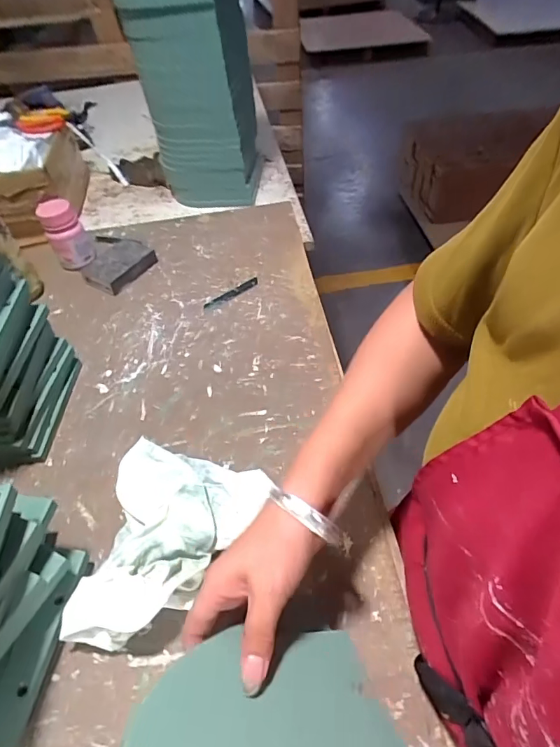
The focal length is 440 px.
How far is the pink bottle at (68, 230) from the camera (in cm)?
69.8
